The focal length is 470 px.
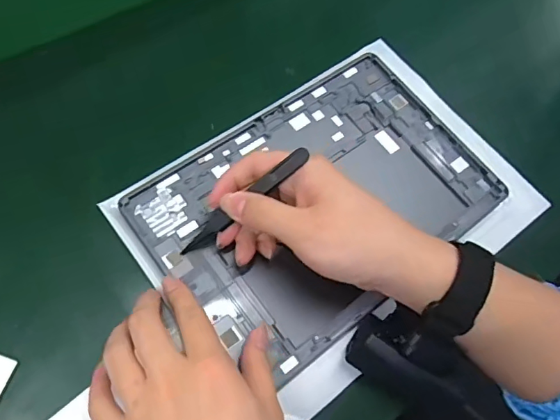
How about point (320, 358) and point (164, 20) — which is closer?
point (320, 358)

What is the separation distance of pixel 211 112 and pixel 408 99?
0.174 m

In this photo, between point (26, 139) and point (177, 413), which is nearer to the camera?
point (177, 413)

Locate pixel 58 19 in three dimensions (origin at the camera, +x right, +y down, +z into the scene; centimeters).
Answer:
(-29.6, -25.6, 61.4)

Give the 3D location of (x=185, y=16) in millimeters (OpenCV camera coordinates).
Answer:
(-85, -175, 420)

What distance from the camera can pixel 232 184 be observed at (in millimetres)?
304

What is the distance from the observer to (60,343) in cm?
30.1

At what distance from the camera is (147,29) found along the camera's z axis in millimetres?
415

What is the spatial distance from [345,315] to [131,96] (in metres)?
0.264

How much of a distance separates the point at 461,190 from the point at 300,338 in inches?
7.00

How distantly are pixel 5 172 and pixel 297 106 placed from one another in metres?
0.238

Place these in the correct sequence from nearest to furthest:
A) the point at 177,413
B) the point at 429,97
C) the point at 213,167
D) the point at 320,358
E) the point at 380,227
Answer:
the point at 177,413, the point at 380,227, the point at 320,358, the point at 213,167, the point at 429,97

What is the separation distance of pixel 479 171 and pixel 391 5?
0.206 meters

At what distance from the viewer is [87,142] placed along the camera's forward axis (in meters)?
0.394

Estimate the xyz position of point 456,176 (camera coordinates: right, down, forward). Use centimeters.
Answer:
(14.2, -2.7, 38.8)

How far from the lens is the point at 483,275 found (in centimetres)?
27.8

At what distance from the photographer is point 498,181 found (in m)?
0.385

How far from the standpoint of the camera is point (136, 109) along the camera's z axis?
41.4 cm

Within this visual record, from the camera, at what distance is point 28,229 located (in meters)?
0.337

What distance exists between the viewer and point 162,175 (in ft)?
1.131

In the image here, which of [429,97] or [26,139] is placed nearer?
[26,139]

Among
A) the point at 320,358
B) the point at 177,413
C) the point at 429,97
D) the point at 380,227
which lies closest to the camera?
the point at 177,413

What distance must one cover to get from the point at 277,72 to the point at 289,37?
36 mm
